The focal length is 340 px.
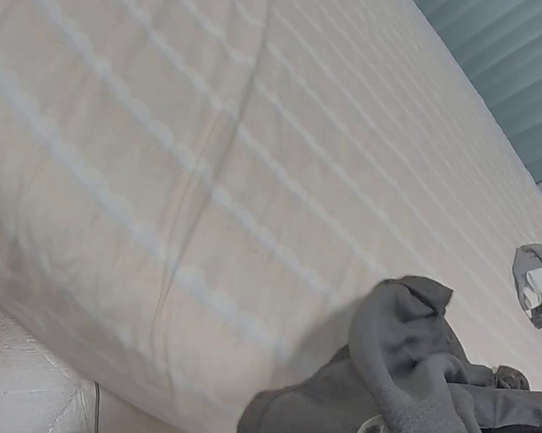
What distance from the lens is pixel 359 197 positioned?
0.420 m

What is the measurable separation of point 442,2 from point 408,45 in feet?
2.806

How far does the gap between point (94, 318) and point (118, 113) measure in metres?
0.162

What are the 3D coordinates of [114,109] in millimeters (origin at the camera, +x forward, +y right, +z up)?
(290, -136, 89)

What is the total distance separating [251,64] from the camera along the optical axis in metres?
0.405

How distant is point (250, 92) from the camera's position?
0.387m

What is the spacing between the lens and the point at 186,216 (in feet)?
0.949

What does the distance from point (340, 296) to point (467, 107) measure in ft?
3.163

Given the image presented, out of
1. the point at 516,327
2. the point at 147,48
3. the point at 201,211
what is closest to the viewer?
the point at 201,211

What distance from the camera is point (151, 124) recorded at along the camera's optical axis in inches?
12.02

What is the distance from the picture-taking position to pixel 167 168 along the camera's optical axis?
29.8 cm

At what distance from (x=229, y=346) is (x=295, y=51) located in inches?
15.88

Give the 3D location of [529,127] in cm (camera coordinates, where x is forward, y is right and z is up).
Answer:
(139.2, 129.9, 51.3)

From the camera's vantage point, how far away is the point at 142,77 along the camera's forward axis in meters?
0.317

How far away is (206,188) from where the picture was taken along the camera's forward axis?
0.309 m

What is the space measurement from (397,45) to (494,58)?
0.995 m

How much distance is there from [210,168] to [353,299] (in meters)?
0.192

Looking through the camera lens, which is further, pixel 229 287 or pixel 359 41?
pixel 359 41

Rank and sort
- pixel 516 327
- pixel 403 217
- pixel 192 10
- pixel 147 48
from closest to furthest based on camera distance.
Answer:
pixel 147 48 → pixel 192 10 → pixel 403 217 → pixel 516 327

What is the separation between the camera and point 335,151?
17.09 inches

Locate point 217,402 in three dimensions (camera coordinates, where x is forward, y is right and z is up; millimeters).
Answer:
(252, -50, -142)

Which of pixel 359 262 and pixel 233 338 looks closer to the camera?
pixel 233 338
